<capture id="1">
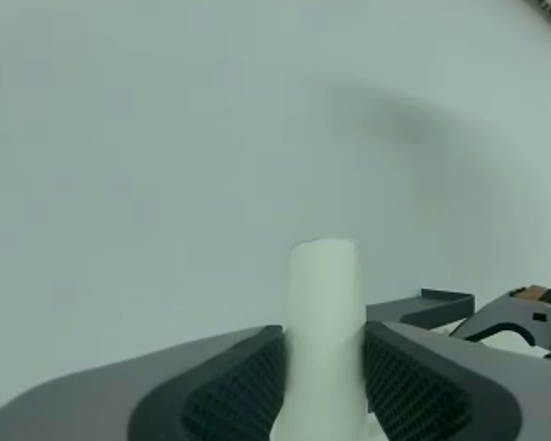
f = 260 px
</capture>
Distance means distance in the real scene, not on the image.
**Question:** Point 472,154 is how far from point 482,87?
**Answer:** About 0.212 m

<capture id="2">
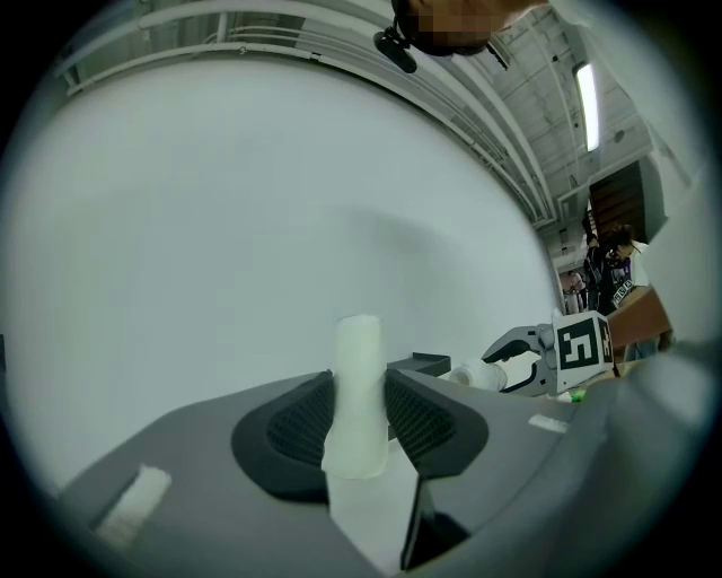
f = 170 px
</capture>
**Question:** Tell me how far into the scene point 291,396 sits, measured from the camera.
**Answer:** About 0.073 m

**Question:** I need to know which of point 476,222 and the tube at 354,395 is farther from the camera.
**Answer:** Point 476,222

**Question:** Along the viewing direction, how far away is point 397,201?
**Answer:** About 0.409 m

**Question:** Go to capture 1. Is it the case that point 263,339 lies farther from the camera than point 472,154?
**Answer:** No

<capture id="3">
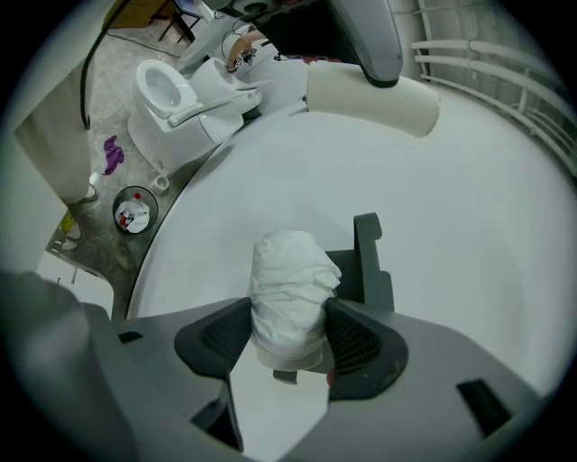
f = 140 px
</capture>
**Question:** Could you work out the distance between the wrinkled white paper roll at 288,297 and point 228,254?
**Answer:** About 0.256 m

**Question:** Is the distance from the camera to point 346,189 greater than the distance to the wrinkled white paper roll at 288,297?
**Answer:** Yes

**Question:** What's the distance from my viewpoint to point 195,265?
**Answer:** About 0.329 m

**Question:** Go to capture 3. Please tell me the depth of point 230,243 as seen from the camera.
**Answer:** About 0.315 m

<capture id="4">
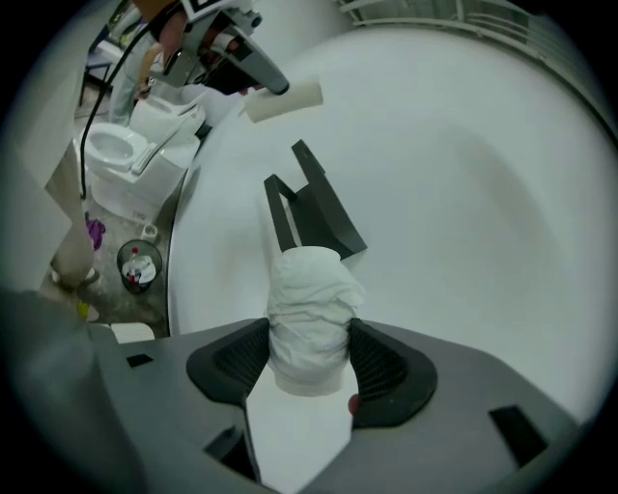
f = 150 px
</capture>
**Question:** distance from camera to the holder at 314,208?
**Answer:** About 0.259 m

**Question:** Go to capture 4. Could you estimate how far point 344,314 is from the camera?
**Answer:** About 0.089 m

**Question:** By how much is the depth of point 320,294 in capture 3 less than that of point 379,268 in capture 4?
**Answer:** 0.100 m

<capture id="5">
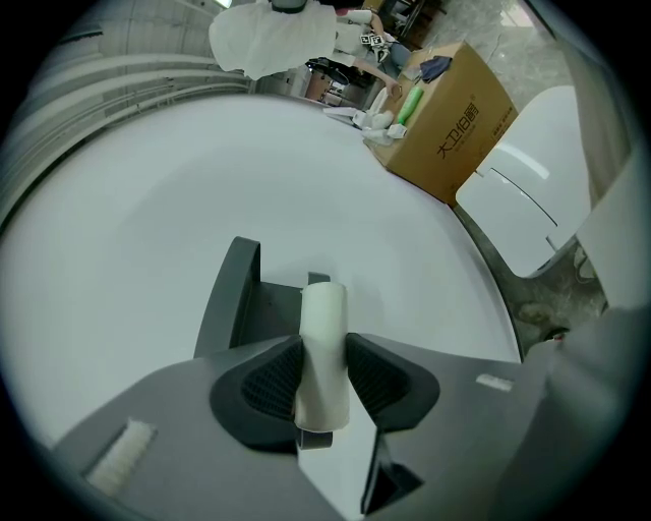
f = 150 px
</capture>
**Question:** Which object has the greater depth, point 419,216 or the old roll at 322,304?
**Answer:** Point 419,216

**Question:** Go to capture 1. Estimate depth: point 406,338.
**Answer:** About 0.089 m

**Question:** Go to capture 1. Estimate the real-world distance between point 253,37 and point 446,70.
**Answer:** About 0.384 m

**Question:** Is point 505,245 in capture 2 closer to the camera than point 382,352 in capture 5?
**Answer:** No

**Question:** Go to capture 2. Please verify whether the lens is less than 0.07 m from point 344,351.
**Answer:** No

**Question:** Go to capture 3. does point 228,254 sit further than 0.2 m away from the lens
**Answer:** Yes

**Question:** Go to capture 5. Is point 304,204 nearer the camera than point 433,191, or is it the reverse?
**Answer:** Point 304,204

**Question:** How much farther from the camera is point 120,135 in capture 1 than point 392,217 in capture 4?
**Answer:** 0.072 m

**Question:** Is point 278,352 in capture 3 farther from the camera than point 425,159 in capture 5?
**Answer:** No

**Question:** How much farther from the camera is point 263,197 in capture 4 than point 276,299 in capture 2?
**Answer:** 0.116 m

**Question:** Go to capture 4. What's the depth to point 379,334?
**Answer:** About 0.064 m

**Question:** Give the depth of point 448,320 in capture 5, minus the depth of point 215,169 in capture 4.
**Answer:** -0.329 m

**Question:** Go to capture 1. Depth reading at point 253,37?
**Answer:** About 0.313 m

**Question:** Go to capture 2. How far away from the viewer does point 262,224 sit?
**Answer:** About 0.246 m

